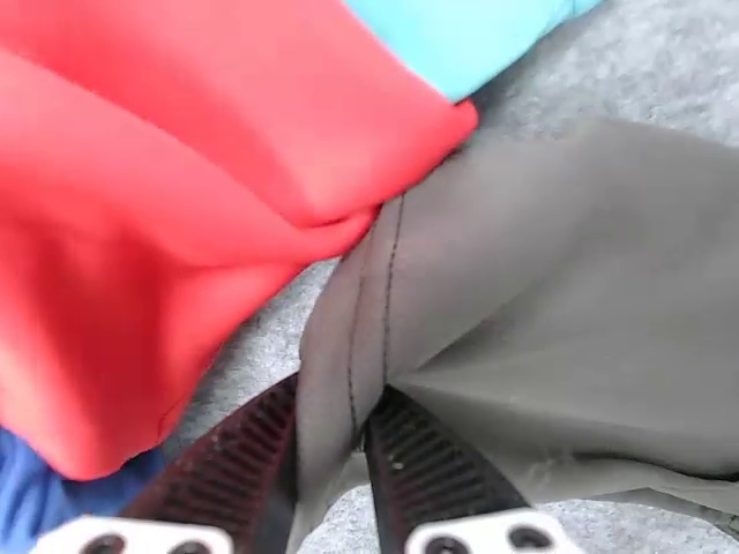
<question>At what distance from the camera does the spot at (x=666, y=59) appear in m?</question>
<answer>~0.142m</answer>
<question>If you stretched a string from the spot at (x=203, y=134) straight to the spot at (x=285, y=227), how long would it be in m?</question>
<answer>~0.029m</answer>
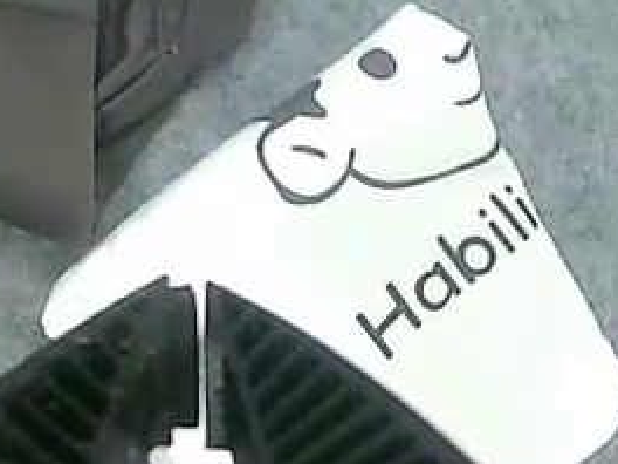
<question>At what distance from the camera does the folded white printed shirt at pixel (x=394, y=256) appear in m?</question>
<answer>~0.318m</answer>
<question>If you stretched a string from the spot at (x=55, y=383) straight to the folded white printed shirt at pixel (x=394, y=256), how long would it be in m?</question>
<answer>~0.211m</answer>
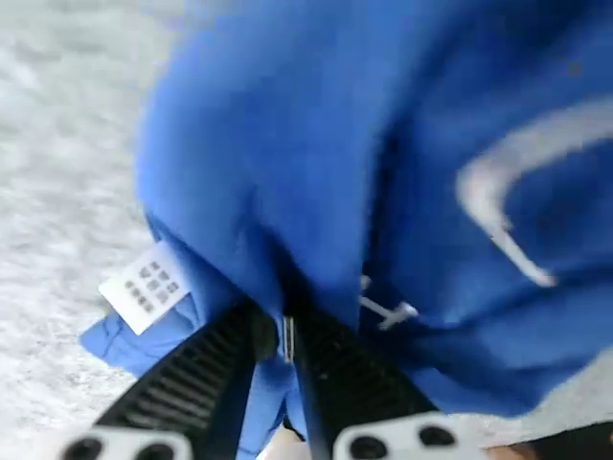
<question>At what distance from the camera does the spot at (x=266, y=149) appear in m?</question>
<answer>~0.089m</answer>
<question>If you stretched a string from the spot at (x=266, y=149) straight to the spot at (x=438, y=54), how long would it be in m?</question>
<answer>~0.036m</answer>
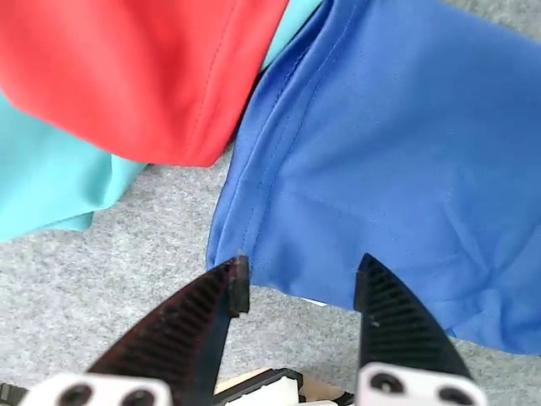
<question>At what distance from the camera does the spot at (x=325, y=48) appear in m?</question>
<answer>~0.149m</answer>
<question>If you stretched a string from the spot at (x=236, y=361) straight to the blue shirt at pixel (x=406, y=170), how long would it be in m?</question>
<answer>~0.149m</answer>
